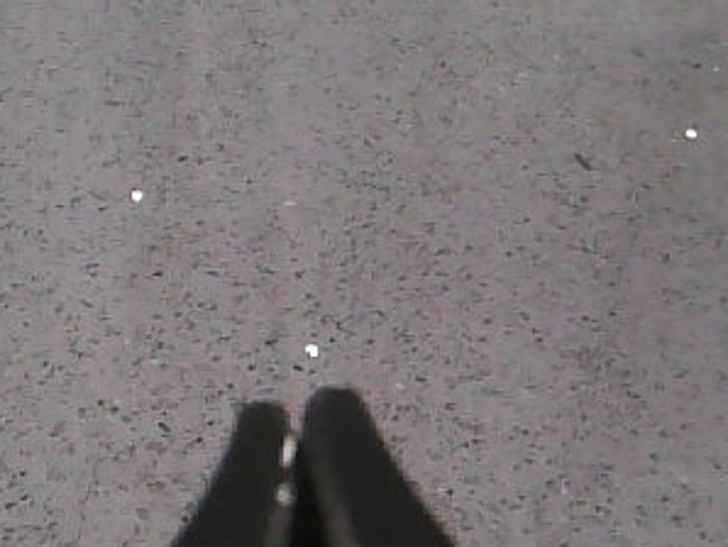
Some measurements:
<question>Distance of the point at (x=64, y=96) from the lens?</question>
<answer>Along the camera's viewing axis, the point at (x=64, y=96) is 49.4 centimeters out.</answer>
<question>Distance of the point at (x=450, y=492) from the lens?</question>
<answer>Along the camera's viewing axis, the point at (x=450, y=492) is 38.1 centimeters out.</answer>
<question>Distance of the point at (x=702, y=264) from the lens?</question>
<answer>Along the camera's viewing axis, the point at (x=702, y=264) is 46.3 centimeters out.</answer>
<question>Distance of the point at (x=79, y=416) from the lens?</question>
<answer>Along the camera's viewing axis, the point at (x=79, y=416) is 38.5 centimeters out.</answer>
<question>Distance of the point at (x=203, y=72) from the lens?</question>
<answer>Along the camera's viewing axis, the point at (x=203, y=72) is 51.5 centimeters out.</answer>
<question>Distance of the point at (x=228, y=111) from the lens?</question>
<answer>Along the camera's viewing axis, the point at (x=228, y=111) is 49.8 centimeters out.</answer>
